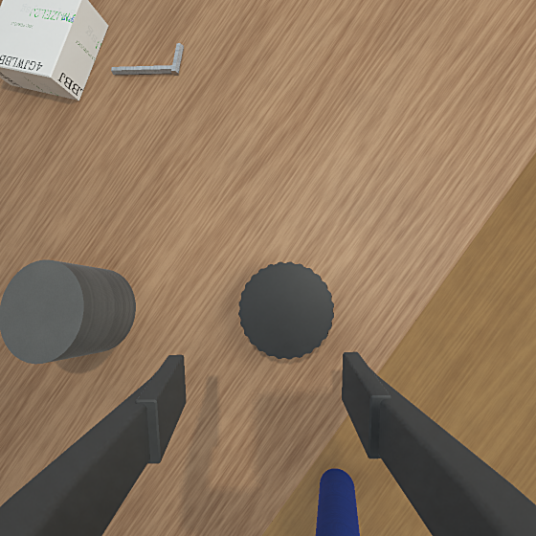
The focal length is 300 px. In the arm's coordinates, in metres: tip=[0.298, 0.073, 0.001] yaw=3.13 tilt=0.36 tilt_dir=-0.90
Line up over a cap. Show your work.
Cap: at (286, 310)
Going straight down, the gripper lands at: (287, 354)
Offset right in the picture ≈ 0.004 m
Offset up in the picture ≈ 0.027 m
Picture right, in the arm's axes = (cos(yaw), sin(yaw)) = (cos(3.13), sin(3.13)) = (-1.000, 0.012)
Picture up, in the arm's axes = (-sin(yaw), cos(yaw)) = (-0.012, -1.000)
Move = offset right · picture right + offset up · picture up = 0.004 · (-1.000, 0.012) + 0.027 · (-0.012, -1.000) = (-0.004, -0.027) m
Target = tip + move = (0.298, 0.073) + (-0.004, -0.027) = (0.294, 0.046) m
Length of the move = √((-0.004)² + (-0.027)²) = 0.027 m
Already lined up (within 0.02 m)? 0.027 ≥ 0.02, so no
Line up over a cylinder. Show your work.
Cylinder: at (65, 311)
Going straight down, the gripper lands at: (287, 354)
Offset right in the picture ≈ -0.119 m
Offset up in the picture ≈ 0.029 m
Picture right, in the arm's axes = (cos(yaw), sin(yaw)) = (cos(3.13), sin(3.13)) = (-1.000, 0.012)
Picture up, in the arm's axes = (-sin(yaw), cos(yaw)) = (-0.012, -1.000)
Move = offset right · picture right + offset up · picture up = -0.119 · (-1.000, 0.012) + 0.029 · (-0.012, -1.000) = (0.119, -0.030) m
Target = tip + move = (0.298, 0.073) + (0.119, -0.030) = (0.417, 0.043) m
Length of the move = √(0.119² + (-0.030)²) = 0.123 m
Already lined up (within 0.02 m)? 0.123 ≥ 0.02, so no
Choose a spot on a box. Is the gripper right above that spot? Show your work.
Box: at (50, 44)
Going straight down, the gripper lands at: (287, 354)
Offset right in the picture ≈ -0.170 m
Offset up in the picture ≈ 0.226 m
Picture right, in the arm's axes = (cos(yaw), sin(yaw)) = (cos(3.13), sin(3.13)) = (-1.000, 0.012)
Picture up, in the arm's axes = (-sin(yaw), cos(yaw)) = (-0.012, -1.000)
Move = offset right · picture right + offset up · picture up = -0.170 · (-1.000, 0.012) + 0.226 · (-0.012, -1.000) = (0.167, -0.228) m
Target = tip + move = (0.298, 0.073) + (0.167, -0.228) = (0.465, -0.155) m
Length of the move = √(0.167² + (-0.228)²) = 0.283 m
Lined up (within 0.02 m)? 0.283 ≥ 0.02, so no
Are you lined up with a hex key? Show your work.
Hex key: at (153, 69)
Going straight down, the gripper lands at: (287, 354)
Offset right in the picture ≈ -0.097 m
Offset up in the picture ≈ 0.210 m
Picture right, in the arm's axes = (cos(yaw), sin(yaw)) = (cos(3.13), sin(3.13)) = (-1.000, 0.012)
Picture up, in the arm's axes = (-sin(yaw), cos(yaw)) = (-0.012, -1.000)
Move = offset right · picture right + offset up · picture up = -0.097 · (-1.000, 0.012) + 0.210 · (-0.012, -1.000) = (0.094, -0.211) m
Target = tip + move = (0.298, 0.073) + (0.094, -0.211) = (0.392, -0.138) m
Length of the move = √(0.094² + (-0.211)²) = 0.231 m
Lined up (within 0.02 m)? 0.231 ≥ 0.02, so no
